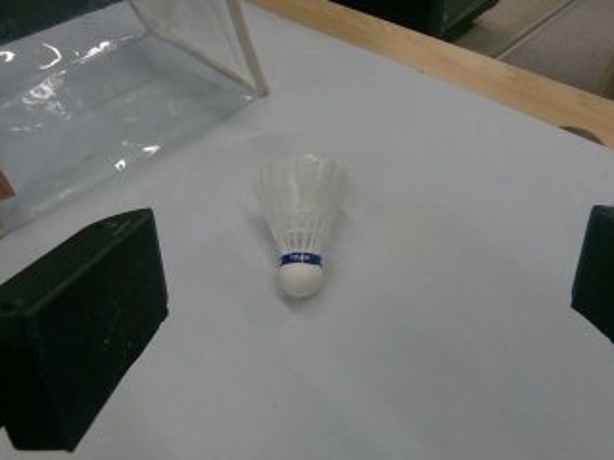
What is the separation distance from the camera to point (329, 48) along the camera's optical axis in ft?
1.441

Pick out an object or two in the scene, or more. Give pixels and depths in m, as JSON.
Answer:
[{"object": "shuttlecock", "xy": [304, 225], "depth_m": 0.251}]

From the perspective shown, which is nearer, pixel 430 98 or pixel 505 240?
pixel 505 240

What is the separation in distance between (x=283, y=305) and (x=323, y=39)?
32.4cm

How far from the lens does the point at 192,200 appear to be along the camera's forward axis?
317 millimetres

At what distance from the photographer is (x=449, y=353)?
222mm

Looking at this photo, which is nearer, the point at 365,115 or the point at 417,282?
the point at 417,282

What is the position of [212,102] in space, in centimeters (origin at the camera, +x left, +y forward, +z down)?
(8.7, 39.4, -11.9)

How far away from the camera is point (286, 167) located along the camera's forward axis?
0.253 m

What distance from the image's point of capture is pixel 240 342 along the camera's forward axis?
241 mm

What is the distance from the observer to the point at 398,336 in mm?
232

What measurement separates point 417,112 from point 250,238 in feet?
0.612

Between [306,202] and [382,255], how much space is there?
0.201 feet

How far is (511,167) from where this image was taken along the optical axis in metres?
0.304

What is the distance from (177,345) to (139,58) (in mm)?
349

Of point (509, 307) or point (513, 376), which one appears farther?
point (509, 307)

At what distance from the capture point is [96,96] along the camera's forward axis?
0.419 m

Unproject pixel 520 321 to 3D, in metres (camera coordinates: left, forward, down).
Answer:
(-0.122, 0.229, 0.052)
